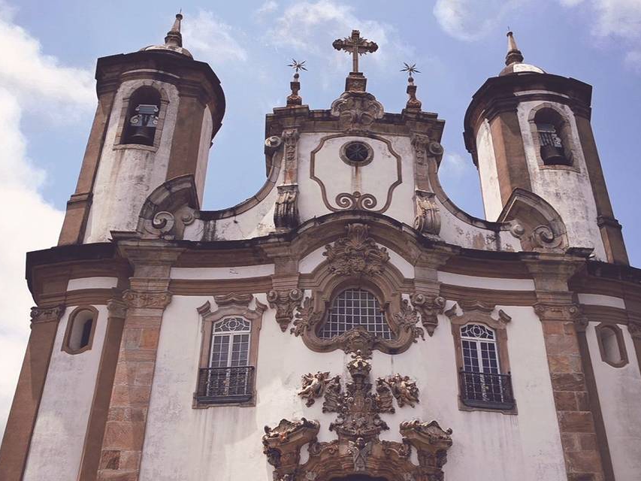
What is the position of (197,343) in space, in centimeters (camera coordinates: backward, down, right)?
(-1422, 191, -230)

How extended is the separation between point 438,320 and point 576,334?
2.85 m

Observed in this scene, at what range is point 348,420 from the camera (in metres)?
13.0

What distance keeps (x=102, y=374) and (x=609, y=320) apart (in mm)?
10069

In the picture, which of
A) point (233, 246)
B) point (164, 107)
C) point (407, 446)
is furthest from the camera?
point (164, 107)

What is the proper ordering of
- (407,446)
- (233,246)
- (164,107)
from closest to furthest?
(407,446) → (233,246) → (164,107)

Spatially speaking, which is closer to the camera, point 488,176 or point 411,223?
point 411,223

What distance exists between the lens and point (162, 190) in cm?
1583

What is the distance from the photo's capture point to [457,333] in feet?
47.1

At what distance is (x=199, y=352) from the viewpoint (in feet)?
46.3

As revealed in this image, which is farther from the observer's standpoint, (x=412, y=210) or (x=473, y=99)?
(x=473, y=99)

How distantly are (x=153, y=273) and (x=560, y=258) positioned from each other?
26.3 ft

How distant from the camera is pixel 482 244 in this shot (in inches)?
630

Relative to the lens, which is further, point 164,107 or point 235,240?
point 164,107

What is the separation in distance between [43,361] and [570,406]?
32.1 ft

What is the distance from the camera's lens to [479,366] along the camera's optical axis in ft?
46.5

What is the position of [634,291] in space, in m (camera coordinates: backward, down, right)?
(-16.16, 1.09, 6.65)

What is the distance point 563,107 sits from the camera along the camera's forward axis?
19.4 metres

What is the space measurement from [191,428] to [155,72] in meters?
9.64

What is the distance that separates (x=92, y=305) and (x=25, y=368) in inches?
66.6

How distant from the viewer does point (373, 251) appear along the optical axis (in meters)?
14.7

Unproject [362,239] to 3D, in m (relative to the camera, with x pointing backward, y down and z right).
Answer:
(-14.73, -0.02, 0.81)

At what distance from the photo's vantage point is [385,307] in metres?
14.4
